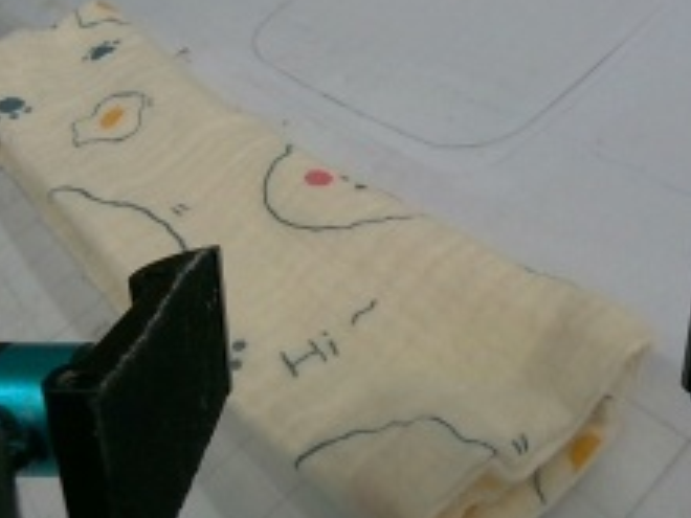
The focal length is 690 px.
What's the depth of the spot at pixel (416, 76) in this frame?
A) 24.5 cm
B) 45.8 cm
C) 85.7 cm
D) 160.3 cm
A) 24.5 cm
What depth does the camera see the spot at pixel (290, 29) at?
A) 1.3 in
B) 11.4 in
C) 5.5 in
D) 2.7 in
B) 11.4 in
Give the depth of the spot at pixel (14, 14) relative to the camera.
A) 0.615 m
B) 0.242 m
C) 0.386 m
C) 0.386 m
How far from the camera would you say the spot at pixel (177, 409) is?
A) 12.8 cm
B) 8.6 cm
B) 8.6 cm
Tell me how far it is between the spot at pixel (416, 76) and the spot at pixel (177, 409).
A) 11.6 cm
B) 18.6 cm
B) 18.6 cm
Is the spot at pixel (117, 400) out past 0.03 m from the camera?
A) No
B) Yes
B) Yes
